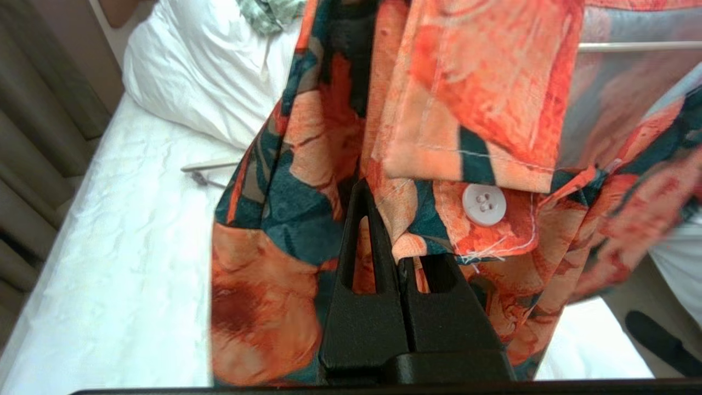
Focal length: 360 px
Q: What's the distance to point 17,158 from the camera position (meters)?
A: Roughly 1.338 m.
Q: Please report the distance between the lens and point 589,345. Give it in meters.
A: Roughly 0.659 m.
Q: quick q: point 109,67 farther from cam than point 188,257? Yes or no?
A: Yes.
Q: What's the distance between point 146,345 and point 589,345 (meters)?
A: Roughly 0.834 m.
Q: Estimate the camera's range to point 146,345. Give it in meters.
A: Roughly 0.659 m.
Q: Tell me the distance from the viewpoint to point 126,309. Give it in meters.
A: Roughly 0.704 m.
